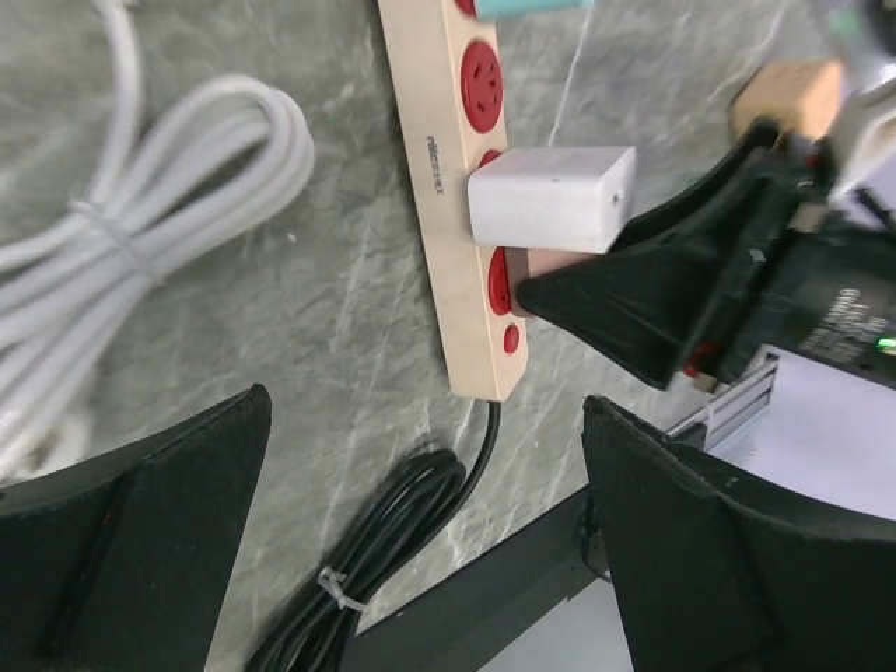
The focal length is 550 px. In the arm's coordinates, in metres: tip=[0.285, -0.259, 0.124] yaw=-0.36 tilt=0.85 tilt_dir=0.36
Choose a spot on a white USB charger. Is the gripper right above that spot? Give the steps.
White USB charger: pixel (550, 198)
Going straight down, the gripper lands at: (254, 304)
Error right in the image: about 0.086 m
Error up in the image: about 0.046 m
Image right, in the arm's axes = (cos(yaw), sin(yaw)) = (cos(-0.36), sin(-0.36)) = (0.936, -0.352)
Image up, in the arm's axes = (-sin(yaw), cos(yaw)) = (0.352, 0.936)
Move = error right * image right + error up * image up = 0.086 * (0.936, -0.352) + 0.046 * (0.352, 0.936) = (0.097, 0.013) m
Target = tip + move = (0.285, -0.259) + (0.097, 0.013) = (0.382, -0.246) m
Distance to move = sqrt(0.097^2 + 0.013^2) = 0.098 m
Lined up (within 0.02 m)? 0.098 >= 0.02, so no
